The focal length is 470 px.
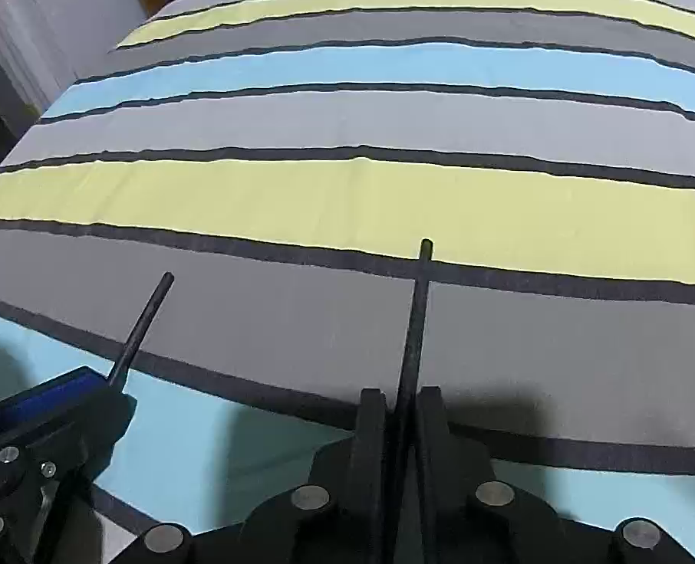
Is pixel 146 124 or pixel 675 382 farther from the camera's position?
pixel 146 124

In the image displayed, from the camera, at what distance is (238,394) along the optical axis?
0.457ft

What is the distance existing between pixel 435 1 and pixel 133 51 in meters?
0.254

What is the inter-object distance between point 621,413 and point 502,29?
220 mm

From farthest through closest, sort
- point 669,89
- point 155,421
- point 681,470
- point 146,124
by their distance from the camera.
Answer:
1. point 146,124
2. point 669,89
3. point 155,421
4. point 681,470

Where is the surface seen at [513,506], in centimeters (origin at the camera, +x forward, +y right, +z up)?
(7.2, 2.8, -3.9)

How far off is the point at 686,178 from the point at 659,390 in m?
0.092

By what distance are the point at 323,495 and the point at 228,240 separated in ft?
0.393

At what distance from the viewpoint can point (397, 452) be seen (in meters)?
0.117

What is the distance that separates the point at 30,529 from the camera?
8.5cm

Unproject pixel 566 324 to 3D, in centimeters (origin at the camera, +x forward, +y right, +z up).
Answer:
(12.6, 6.3, -1.2)

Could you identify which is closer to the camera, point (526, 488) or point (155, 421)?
point (526, 488)

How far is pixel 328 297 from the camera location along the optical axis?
152mm

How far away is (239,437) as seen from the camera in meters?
0.131

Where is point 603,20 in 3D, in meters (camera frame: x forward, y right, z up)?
(0.225, 0.152, 0.162)

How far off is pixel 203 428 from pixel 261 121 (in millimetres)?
150

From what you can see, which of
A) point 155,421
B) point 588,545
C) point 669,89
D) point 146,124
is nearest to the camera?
point 588,545

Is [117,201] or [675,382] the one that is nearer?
[675,382]

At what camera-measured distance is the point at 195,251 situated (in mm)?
179

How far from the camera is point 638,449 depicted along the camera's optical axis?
10.0cm

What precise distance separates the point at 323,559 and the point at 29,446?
0.095m

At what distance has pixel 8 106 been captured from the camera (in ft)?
4.650

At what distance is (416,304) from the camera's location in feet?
0.468
